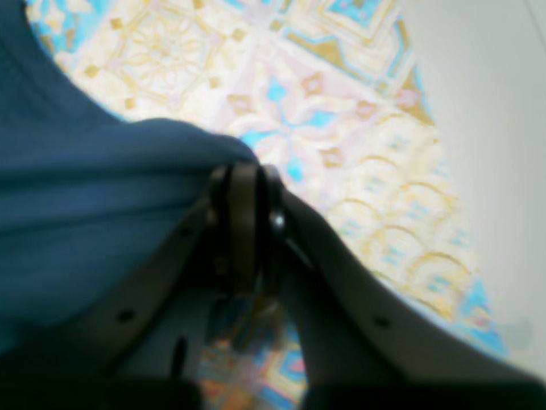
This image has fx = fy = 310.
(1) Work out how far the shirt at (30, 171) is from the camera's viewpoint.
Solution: 14.8cm.
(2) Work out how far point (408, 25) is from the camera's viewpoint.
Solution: 19.1cm.
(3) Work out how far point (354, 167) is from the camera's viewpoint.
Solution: 18.0cm.
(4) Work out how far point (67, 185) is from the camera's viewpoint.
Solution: 15.0cm.
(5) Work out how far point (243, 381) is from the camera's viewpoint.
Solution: 16.5cm.
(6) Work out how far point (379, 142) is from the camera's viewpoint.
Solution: 18.3cm.
